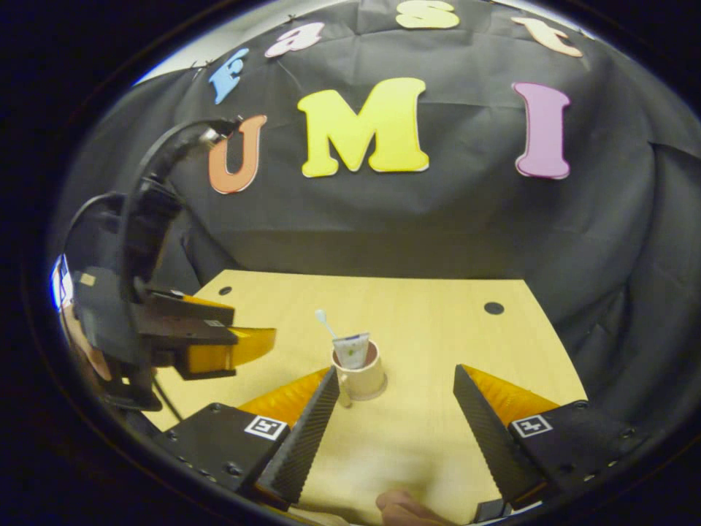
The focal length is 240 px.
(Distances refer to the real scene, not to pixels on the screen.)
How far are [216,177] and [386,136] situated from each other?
0.656 metres

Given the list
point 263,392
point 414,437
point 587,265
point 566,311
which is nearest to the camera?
point 414,437

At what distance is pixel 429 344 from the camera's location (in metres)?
0.434

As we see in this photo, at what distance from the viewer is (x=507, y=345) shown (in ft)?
1.235

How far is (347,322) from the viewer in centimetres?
53.6

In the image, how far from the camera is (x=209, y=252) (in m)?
0.894

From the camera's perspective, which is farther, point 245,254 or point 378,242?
point 245,254

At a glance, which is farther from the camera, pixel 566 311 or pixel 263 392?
pixel 566 311

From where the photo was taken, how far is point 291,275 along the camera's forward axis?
78.4 centimetres

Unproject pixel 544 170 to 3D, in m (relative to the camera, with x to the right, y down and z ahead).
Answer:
(0.452, -0.268, 0.379)

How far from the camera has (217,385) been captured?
0.378 meters

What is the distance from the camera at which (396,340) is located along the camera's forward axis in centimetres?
46.2

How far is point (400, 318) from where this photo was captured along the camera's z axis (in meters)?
0.524

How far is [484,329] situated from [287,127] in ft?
2.739

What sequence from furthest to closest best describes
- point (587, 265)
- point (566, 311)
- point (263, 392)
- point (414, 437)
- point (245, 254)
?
point (245, 254)
point (566, 311)
point (587, 265)
point (263, 392)
point (414, 437)

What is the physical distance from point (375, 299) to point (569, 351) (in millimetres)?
855

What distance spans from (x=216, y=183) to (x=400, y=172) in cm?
69.4

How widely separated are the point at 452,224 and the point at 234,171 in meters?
0.758

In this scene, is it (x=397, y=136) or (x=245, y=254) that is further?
(x=245, y=254)

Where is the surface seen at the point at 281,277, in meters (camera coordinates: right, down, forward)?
(-0.240, 0.053, 0.783)

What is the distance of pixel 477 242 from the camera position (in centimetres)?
55.9

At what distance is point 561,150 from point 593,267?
0.422 meters

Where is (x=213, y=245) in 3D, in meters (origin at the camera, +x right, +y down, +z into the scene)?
(-0.588, -0.087, 0.868)
